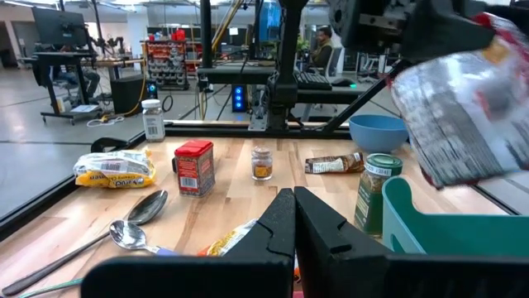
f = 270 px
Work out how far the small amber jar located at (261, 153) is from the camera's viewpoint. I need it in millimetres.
Somewhere near 506mm.
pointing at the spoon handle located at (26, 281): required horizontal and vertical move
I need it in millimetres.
That's 270mm to the left and 175mm down.
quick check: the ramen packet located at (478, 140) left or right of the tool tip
Pretty sure it's right.
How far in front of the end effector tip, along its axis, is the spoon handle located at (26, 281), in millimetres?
Around 125mm to go.
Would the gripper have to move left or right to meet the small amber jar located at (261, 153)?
Looks like left.
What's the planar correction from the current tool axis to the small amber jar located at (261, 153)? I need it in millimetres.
Go 22mm to the left and 120mm down.
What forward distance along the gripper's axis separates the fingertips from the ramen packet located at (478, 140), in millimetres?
Something like 83mm.
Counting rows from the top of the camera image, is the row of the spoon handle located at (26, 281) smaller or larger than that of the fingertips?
The row number is larger for the spoon handle located at (26, 281).
